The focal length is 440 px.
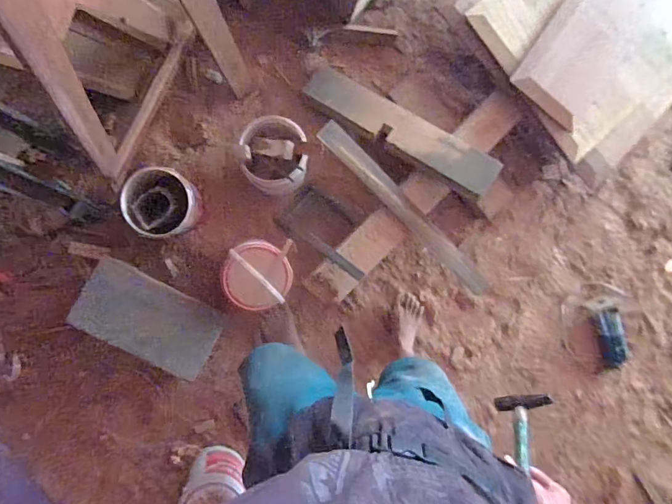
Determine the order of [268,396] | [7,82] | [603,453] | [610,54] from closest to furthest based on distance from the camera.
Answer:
[268,396] < [7,82] < [610,54] < [603,453]

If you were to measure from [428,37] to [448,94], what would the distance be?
0.564 ft

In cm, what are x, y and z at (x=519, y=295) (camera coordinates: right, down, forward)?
(57.1, 13.6, 140.4)

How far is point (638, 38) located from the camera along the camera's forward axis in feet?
3.981

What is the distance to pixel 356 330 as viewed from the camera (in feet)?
4.316

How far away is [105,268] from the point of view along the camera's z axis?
108.4 centimetres

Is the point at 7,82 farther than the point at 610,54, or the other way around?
the point at 610,54

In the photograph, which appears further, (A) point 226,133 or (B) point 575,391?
(B) point 575,391

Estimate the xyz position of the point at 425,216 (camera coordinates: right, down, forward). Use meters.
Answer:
(0.249, -0.101, 1.248)

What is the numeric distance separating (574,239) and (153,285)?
1.276m

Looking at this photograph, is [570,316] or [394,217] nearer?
[394,217]

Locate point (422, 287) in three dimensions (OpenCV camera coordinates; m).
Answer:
(0.264, 0.109, 1.358)

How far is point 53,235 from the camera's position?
115.7 centimetres

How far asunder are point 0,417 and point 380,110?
1.295 m

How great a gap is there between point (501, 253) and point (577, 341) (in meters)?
0.364

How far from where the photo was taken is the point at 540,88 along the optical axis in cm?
119.6

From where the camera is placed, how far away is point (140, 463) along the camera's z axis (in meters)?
1.217

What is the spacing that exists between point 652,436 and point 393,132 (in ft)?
4.017

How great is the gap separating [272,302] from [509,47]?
91.6 cm

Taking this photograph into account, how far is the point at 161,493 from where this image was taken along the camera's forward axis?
122.3 cm

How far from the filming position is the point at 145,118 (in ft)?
3.013

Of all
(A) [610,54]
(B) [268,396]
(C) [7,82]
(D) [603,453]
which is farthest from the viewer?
(D) [603,453]

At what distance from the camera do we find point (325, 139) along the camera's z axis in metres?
1.153
